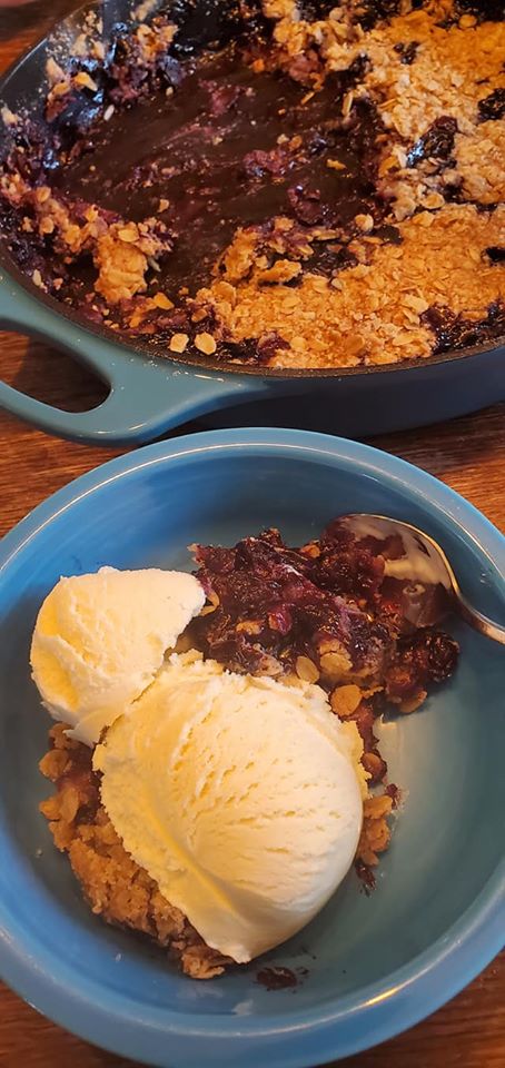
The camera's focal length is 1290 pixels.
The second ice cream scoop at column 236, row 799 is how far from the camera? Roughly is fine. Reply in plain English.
Depth: 32cm.
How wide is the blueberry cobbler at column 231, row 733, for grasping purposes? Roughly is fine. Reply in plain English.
11cm
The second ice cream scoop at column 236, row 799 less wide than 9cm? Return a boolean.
true
